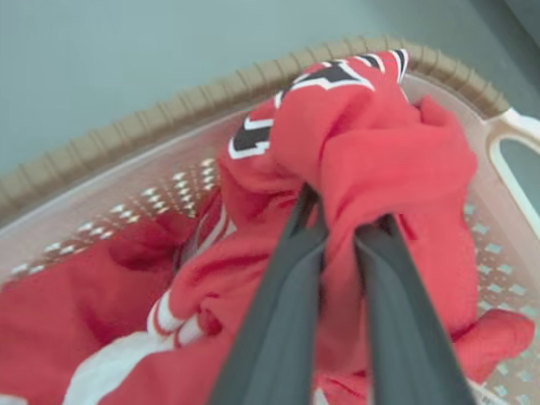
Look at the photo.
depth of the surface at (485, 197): 16.2 cm
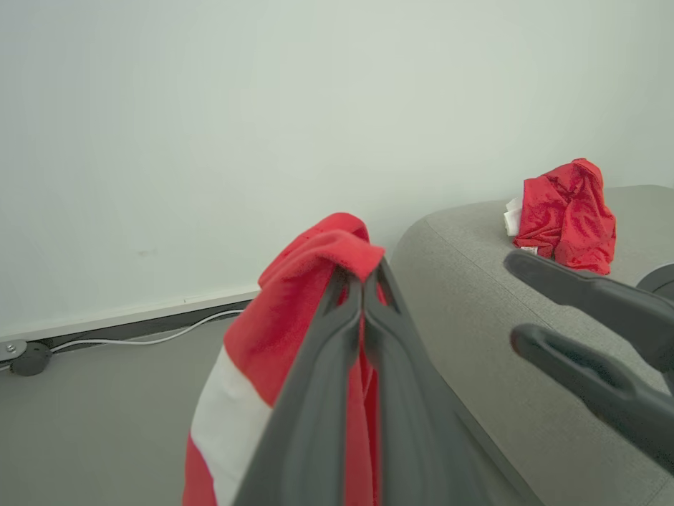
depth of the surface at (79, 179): 48.0 cm
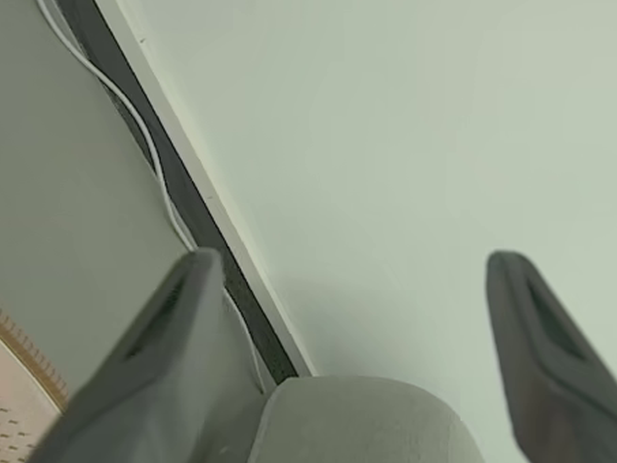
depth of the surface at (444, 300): 76.4 cm
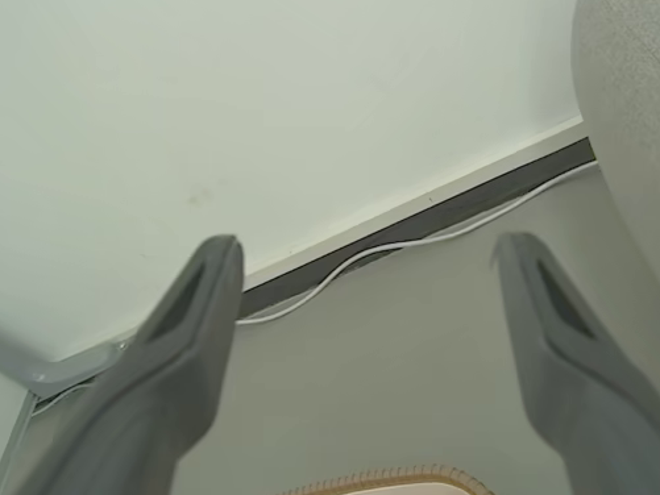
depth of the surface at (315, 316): 77.2 cm
